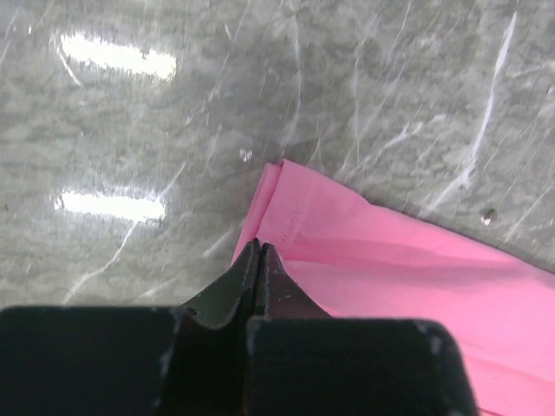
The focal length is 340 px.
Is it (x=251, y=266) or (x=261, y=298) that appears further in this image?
(x=251, y=266)

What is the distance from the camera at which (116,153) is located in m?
0.176

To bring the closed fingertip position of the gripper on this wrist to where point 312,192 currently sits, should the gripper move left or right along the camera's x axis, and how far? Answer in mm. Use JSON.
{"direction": "right", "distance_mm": 28}

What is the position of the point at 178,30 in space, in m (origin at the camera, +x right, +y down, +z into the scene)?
(-0.047, -0.087, 0.162)

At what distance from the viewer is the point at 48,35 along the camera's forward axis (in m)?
0.153

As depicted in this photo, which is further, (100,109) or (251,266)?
(100,109)

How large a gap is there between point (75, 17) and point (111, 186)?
0.080 meters

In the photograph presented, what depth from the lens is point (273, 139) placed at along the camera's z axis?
19.0cm

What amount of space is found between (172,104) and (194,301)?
122 millimetres

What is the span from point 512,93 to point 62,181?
266 millimetres

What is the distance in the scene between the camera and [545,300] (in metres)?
0.268

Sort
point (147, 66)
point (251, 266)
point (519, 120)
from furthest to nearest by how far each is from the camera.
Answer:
1. point (519, 120)
2. point (147, 66)
3. point (251, 266)

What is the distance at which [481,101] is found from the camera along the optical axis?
0.206 meters

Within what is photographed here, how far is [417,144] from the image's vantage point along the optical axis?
0.681ft

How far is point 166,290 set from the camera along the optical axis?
0.209 metres

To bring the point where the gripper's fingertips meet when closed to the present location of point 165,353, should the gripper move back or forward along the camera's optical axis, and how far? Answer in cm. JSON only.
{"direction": "back", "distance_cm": 11.6}

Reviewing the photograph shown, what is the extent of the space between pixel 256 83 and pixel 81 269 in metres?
0.144

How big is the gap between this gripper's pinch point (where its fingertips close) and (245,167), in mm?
61

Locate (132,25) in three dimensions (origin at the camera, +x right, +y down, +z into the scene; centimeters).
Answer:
(-6.8, -8.7, 15.8)

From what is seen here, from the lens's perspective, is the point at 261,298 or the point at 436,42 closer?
the point at 261,298

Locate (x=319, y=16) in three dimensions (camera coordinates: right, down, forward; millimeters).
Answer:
(22, -99, 172)

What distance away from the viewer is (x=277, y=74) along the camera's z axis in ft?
0.584

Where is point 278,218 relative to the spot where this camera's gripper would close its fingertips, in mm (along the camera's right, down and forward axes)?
(7, -12, 56)

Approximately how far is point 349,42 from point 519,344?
28.1 centimetres

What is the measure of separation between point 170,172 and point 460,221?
0.194 metres

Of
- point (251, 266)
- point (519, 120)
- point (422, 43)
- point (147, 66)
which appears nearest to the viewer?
point (251, 266)

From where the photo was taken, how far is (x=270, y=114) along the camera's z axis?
0.605 feet
